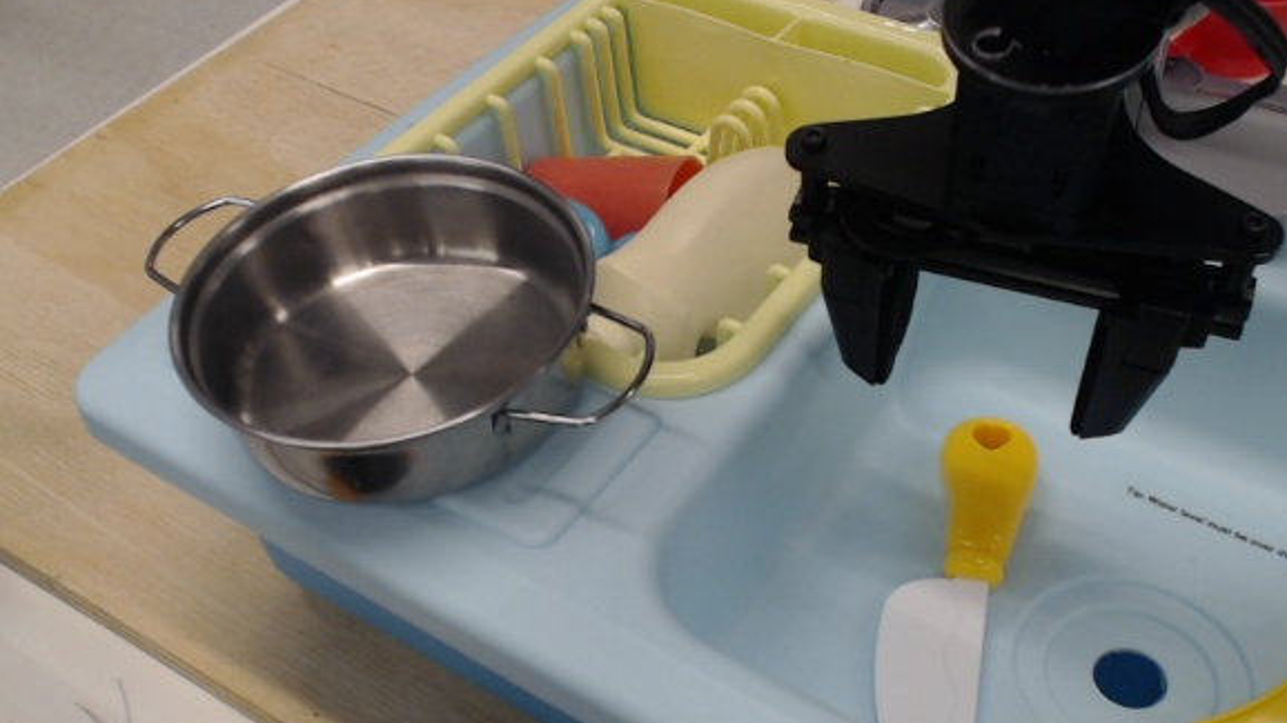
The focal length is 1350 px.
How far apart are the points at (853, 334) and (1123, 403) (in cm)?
6.3
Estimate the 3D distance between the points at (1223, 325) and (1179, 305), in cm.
1.6
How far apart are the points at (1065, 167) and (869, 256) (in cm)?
5.2
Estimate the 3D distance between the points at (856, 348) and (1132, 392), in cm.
6.4
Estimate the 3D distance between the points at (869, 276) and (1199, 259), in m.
0.069
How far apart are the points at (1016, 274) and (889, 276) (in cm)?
2.8
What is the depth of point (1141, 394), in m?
0.302
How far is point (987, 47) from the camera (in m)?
0.241
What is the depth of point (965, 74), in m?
0.244
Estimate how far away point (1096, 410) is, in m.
0.313
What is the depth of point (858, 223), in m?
0.299
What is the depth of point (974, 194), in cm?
27.4
